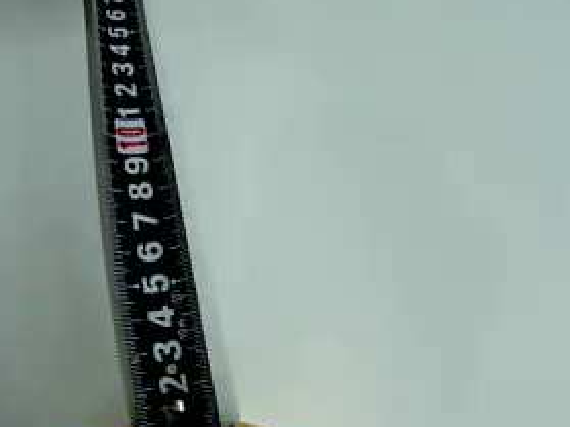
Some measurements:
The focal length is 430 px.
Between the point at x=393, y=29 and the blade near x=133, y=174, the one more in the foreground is the blade near x=133, y=174.
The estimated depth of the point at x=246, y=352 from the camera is 5.3 inches.
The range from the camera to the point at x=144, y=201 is 4.7 inches.
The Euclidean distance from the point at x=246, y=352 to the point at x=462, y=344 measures 3.3 inches.
